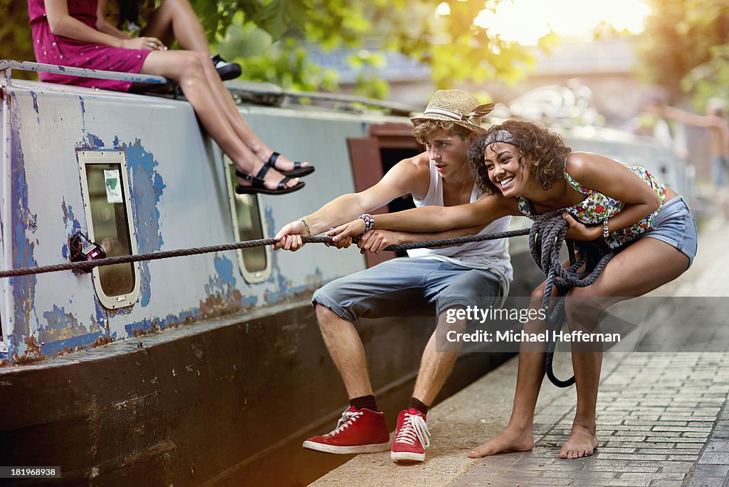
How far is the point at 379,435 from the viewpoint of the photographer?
463 centimetres

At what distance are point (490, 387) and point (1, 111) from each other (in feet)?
13.6

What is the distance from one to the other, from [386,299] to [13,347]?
1848 mm

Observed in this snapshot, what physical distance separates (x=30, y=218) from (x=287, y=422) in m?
2.16

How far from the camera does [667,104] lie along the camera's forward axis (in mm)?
28344

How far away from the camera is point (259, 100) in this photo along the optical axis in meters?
6.25

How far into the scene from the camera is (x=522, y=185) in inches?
171

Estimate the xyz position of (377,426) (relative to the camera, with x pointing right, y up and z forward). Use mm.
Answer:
(68, -938, 4613)

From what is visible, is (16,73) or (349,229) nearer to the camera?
(349,229)

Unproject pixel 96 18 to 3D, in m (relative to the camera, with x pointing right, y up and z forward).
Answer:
(-1.59, 1.34, 5.35)

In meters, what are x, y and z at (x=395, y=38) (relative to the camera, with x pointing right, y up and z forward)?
(0.39, 2.56, 11.25)

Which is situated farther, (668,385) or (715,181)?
(715,181)

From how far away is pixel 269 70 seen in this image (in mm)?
11242

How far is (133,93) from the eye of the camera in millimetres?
5043

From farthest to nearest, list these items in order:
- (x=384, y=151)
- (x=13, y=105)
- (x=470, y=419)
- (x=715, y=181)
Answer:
(x=715, y=181), (x=384, y=151), (x=470, y=419), (x=13, y=105)

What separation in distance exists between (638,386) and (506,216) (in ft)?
6.73

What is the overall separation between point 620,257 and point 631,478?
1.05 m

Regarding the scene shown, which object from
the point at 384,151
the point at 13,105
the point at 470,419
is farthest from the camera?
the point at 384,151

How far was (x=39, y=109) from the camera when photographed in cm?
419

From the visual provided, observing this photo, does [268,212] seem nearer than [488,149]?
No

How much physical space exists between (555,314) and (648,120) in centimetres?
1228

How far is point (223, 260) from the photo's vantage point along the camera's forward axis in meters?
5.36

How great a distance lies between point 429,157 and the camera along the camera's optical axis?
4.77 metres
